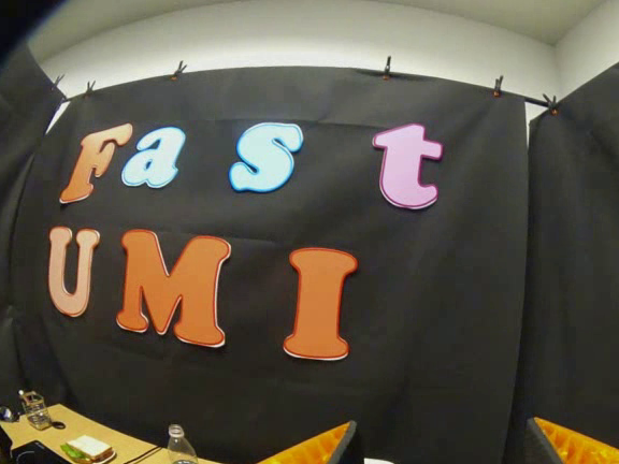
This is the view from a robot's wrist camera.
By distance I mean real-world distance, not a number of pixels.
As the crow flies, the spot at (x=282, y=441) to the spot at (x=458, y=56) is 2.578 meters.
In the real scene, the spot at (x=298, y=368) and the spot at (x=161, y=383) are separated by 0.426 meters, point to point.
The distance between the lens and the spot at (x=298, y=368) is 0.797 meters.
